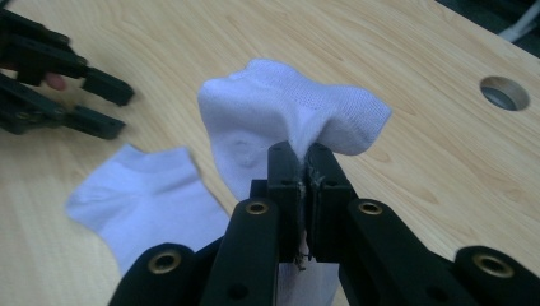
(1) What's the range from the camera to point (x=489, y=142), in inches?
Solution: 10.3 in
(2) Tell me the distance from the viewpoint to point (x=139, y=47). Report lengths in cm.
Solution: 31.0 cm
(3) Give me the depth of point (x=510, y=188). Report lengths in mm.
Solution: 239 mm
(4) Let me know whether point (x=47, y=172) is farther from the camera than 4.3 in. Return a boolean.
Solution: true
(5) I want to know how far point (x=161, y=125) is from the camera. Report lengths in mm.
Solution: 259 mm
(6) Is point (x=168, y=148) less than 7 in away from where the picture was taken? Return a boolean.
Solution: false
